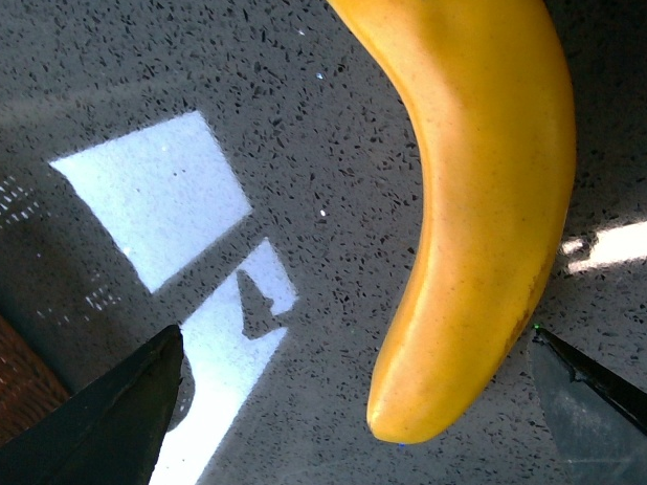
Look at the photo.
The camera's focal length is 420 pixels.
From the lens, the point at (x=36, y=142) is about eight inches away.
Subtracting the depth of the point at (x=548, y=108) from that of the point at (x=8, y=105) gives four inches.
The depth of the point at (x=190, y=54) is six inches.
The point at (x=254, y=468) is at a depth of ten inches.
